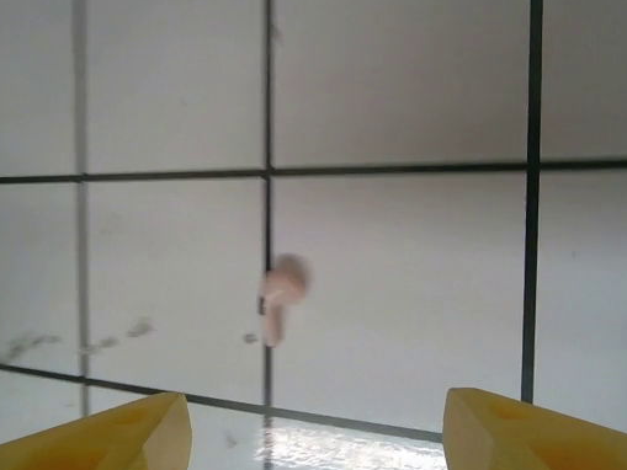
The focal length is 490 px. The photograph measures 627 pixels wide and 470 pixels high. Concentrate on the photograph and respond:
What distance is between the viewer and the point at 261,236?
0.664 ft

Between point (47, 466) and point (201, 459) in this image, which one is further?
point (201, 459)

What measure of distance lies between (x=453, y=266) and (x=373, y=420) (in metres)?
0.068

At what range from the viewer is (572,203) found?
16.4 cm

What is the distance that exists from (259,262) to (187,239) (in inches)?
1.42

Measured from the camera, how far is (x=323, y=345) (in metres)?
0.195

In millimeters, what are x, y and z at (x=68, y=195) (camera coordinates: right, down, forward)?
(-121, -20, 236)

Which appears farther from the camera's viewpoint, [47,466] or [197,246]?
[197,246]

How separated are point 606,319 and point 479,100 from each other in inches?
3.37

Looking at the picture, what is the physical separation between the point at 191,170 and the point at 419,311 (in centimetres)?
11.3

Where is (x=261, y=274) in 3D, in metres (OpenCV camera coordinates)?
(-0.022, 0.017, 0.203)

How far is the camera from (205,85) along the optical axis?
20.9 centimetres

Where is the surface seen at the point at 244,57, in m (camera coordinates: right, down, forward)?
(-0.029, -0.074, 0.202)

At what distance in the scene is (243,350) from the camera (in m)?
0.207

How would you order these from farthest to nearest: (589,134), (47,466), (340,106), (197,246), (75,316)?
1. (75,316)
2. (197,246)
3. (340,106)
4. (589,134)
5. (47,466)

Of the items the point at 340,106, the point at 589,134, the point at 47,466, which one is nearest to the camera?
the point at 47,466

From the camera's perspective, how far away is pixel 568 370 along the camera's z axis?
166 millimetres

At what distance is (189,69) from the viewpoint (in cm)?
21.1

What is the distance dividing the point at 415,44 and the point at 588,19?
0.056 meters

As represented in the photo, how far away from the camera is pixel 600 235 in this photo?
162 millimetres

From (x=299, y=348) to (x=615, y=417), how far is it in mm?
113

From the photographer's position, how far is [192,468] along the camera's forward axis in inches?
8.59
